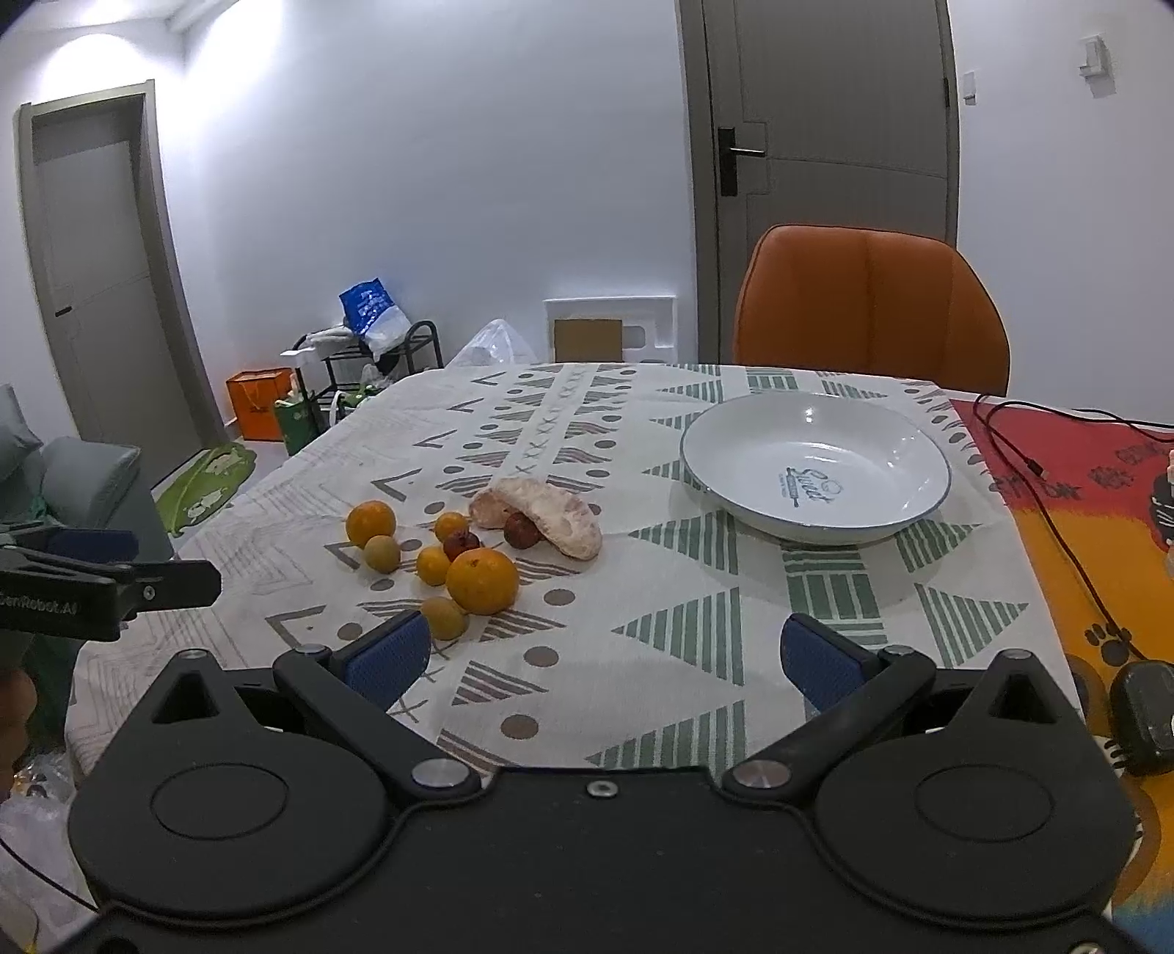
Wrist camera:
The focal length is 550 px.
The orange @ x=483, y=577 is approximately 4 cm in width.
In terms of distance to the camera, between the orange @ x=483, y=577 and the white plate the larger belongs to the white plate.
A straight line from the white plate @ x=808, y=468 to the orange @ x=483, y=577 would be 27 cm long.
